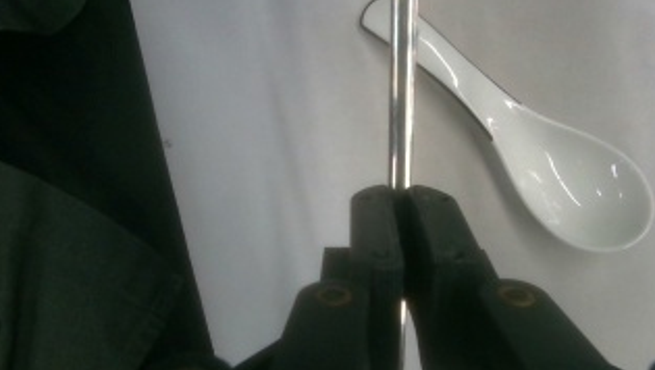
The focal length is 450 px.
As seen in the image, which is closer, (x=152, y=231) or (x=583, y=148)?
(x=583, y=148)

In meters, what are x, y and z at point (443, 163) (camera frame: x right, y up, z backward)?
(0.047, 0.009, -0.179)

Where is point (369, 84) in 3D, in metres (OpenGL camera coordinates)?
(0.017, 0.039, -0.177)

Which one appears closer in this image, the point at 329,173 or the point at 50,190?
the point at 329,173

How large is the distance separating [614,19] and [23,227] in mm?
272

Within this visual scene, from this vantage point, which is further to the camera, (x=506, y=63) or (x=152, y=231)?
(x=152, y=231)

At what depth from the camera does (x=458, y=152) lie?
0.588 ft

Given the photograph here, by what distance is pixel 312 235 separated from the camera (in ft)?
0.58

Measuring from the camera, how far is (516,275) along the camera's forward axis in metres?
0.18

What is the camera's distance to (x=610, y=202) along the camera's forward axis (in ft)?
0.54

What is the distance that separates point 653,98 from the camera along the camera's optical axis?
7.23 inches

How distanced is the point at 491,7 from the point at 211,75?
115mm

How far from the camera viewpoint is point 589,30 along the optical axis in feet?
0.60

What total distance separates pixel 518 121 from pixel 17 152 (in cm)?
21.9

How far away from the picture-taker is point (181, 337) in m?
0.22

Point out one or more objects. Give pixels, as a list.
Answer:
- thin metal rod [398,67]

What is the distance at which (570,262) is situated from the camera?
0.18 metres

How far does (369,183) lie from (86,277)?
0.460 ft
